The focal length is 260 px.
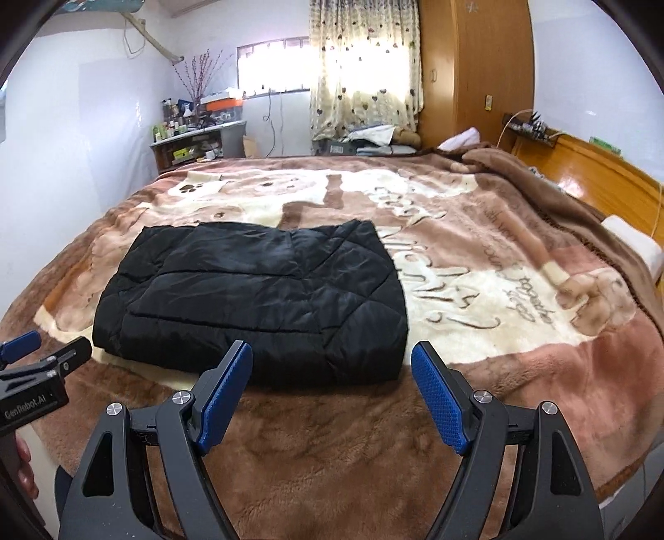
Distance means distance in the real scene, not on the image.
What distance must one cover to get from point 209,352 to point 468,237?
603 mm

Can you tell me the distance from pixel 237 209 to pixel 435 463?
80.0 cm

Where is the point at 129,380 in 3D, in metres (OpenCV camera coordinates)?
(-0.321, 0.162, 0.291)

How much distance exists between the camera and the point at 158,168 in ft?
5.534

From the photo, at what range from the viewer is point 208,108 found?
1.614 metres

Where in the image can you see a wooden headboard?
(589, 175)

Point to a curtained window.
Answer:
(364, 62)

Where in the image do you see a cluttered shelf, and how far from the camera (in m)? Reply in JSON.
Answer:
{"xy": [195, 137], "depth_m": 1.682}

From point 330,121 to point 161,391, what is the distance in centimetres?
204.1

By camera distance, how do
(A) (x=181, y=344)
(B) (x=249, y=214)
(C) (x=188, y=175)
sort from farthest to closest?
1. (C) (x=188, y=175)
2. (B) (x=249, y=214)
3. (A) (x=181, y=344)

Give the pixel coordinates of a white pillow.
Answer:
[640,241]

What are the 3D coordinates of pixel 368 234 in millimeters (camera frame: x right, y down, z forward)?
(60, -71, 398)

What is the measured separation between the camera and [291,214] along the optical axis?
70.6cm

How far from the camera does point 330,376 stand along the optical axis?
0.286 m

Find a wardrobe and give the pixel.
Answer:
(473, 74)

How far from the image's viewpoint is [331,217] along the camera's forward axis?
686 mm

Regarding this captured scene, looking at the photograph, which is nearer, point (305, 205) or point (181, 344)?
point (181, 344)

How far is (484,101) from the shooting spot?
3.185ft

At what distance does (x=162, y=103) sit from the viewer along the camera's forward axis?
4.913 feet

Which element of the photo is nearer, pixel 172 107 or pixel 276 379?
pixel 276 379

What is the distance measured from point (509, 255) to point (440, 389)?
0.588m

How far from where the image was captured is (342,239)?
0.390 m
